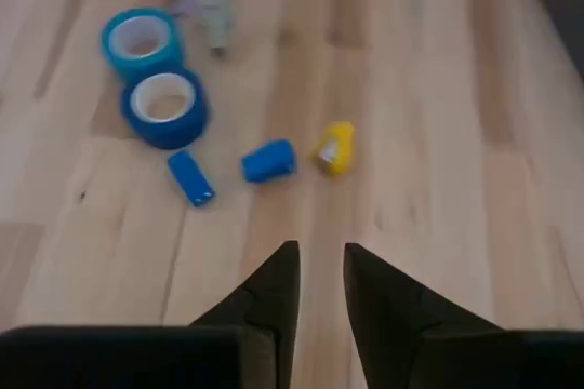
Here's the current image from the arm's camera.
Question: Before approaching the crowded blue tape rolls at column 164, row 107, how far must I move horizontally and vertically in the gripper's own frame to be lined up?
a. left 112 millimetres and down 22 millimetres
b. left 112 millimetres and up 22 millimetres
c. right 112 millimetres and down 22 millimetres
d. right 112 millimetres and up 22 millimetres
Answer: b.

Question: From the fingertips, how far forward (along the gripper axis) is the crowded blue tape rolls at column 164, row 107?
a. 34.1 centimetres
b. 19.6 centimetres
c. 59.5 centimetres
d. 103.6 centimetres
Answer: b.

